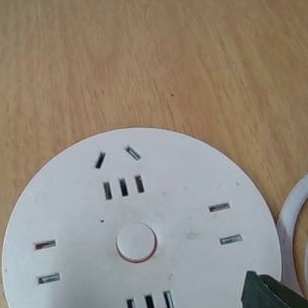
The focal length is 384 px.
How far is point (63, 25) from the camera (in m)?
0.243
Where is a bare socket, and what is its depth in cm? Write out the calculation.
Position in the image: (140, 252)
Opposite edges: (3, 261), (281, 261)
Apparent span = 281 - 3 = 278 px
True span: about 9.8 cm
Depth = focal length * true span / apparent span = 384 * 9.8 / 278 = 13.5 cm
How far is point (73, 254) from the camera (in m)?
0.138
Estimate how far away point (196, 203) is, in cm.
14.3
